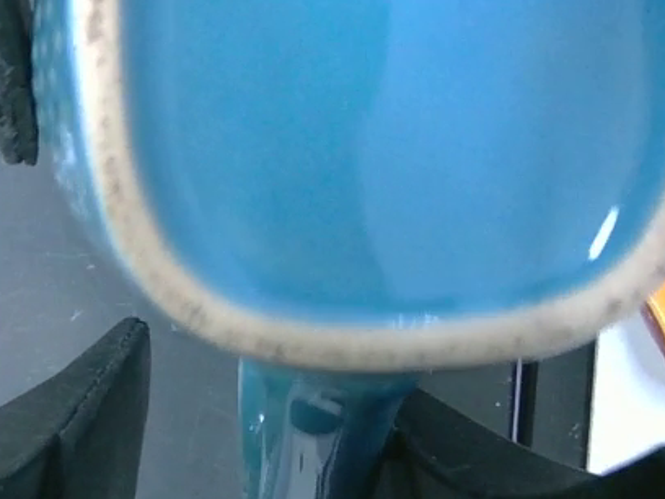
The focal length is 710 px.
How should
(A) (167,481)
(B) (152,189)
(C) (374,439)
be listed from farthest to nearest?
(A) (167,481), (C) (374,439), (B) (152,189)

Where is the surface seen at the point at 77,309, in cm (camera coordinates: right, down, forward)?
(-17.8, 4.2, 47.7)

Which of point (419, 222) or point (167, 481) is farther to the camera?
point (167, 481)

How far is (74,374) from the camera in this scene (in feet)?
0.350

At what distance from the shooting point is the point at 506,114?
0.056 m

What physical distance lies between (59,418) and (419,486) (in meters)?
0.046

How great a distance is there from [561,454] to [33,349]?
1.156 feet

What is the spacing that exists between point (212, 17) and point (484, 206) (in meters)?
0.025

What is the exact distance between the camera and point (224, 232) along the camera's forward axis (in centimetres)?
5.4

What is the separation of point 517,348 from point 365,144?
0.068 ft

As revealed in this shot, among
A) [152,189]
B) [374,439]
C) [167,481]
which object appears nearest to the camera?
[152,189]

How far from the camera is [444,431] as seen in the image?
90mm

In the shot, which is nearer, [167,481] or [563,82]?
[563,82]

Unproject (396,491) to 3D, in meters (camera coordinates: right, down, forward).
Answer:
(0.007, 0.028, 0.083)

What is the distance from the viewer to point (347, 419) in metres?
0.079

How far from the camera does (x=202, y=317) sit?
0.177 feet

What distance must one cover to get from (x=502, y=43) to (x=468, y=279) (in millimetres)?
18

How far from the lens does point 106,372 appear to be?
4.24 inches

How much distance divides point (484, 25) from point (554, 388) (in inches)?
13.05

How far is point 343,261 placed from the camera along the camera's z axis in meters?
0.056

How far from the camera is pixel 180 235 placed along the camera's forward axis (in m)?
0.053

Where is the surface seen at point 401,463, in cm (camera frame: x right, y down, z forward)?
(0.8, 2.5, 8.3)

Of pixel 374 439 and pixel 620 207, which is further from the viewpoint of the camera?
pixel 374 439
